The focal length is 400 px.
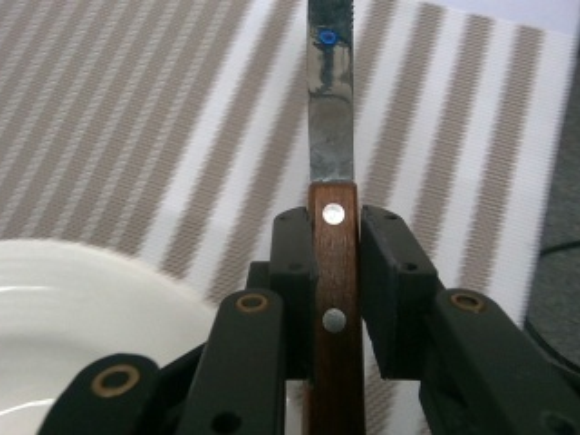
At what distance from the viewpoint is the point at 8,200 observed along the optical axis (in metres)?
0.174

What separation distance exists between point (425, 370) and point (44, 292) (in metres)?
0.119

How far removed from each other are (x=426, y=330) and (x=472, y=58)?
0.149 meters

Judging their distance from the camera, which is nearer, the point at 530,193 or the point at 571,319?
the point at 530,193

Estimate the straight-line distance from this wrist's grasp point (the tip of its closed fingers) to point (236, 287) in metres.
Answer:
0.058

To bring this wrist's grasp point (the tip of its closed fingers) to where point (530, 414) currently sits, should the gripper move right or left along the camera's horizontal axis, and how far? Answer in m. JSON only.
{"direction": "right", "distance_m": 0.017}

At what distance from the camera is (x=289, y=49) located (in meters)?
0.183

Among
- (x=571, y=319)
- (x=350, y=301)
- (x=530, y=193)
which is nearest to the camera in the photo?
(x=350, y=301)

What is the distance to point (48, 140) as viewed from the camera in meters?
0.180

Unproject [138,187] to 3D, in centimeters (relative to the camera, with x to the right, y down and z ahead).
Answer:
(-6.5, -1.3, 17.0)

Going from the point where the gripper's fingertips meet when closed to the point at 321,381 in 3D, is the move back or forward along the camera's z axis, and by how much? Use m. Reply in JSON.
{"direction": "back", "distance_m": 0.028}

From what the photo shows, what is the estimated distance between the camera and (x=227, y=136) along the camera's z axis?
174 millimetres

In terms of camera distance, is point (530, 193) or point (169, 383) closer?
point (169, 383)

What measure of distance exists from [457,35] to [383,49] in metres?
0.035

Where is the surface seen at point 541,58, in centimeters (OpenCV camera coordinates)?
(11.3, -7.1, 17.3)

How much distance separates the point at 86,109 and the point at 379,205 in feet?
0.460

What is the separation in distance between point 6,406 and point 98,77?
142 mm

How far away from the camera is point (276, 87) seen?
178 mm

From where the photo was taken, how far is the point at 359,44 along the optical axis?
18.1 centimetres

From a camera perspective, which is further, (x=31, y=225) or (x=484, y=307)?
(x=31, y=225)

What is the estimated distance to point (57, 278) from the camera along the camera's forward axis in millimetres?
129

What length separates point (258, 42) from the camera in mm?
185

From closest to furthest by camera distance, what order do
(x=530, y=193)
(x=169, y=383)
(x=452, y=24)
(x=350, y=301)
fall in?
(x=169, y=383)
(x=350, y=301)
(x=530, y=193)
(x=452, y=24)

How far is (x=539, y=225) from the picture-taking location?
0.154 metres

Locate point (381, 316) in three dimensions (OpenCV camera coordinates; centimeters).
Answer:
(1.8, 2.0, 7.9)

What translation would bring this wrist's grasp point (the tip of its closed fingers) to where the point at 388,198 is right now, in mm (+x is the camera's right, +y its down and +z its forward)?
(29, -14, 49)

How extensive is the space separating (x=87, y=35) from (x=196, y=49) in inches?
2.24
